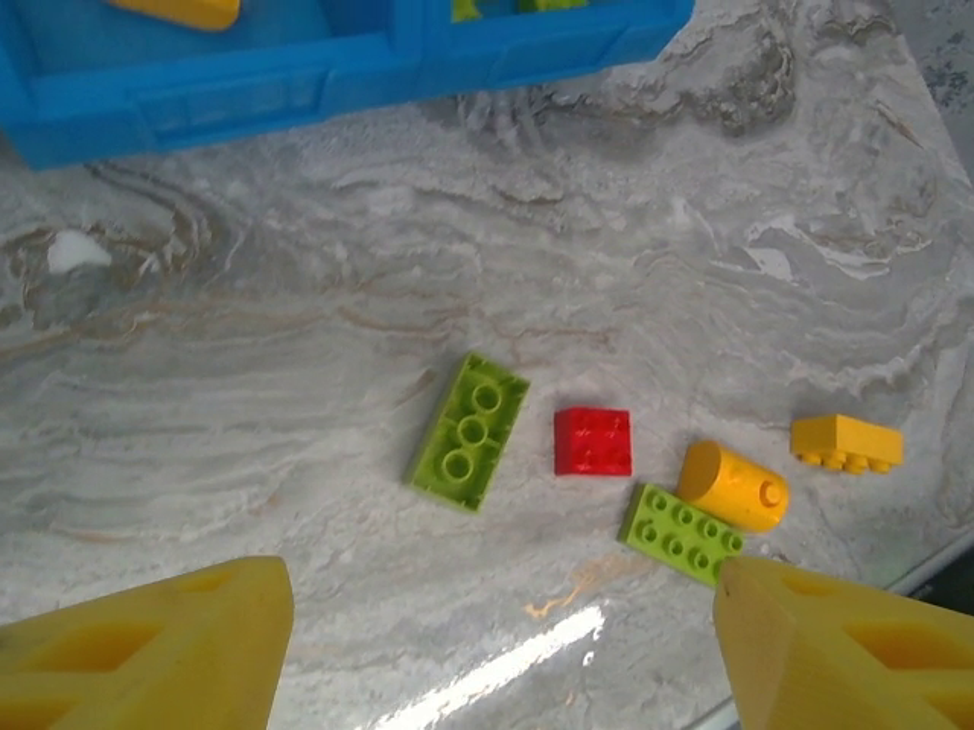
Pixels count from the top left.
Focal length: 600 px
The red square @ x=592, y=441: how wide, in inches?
1.4 in

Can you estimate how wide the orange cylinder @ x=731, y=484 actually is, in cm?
3.2 cm

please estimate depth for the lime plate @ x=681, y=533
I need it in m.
0.293 m

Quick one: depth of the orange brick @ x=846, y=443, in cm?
31.3 cm

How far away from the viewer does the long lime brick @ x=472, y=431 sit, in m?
0.263 m

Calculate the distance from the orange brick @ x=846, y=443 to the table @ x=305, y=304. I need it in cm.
28.3 cm

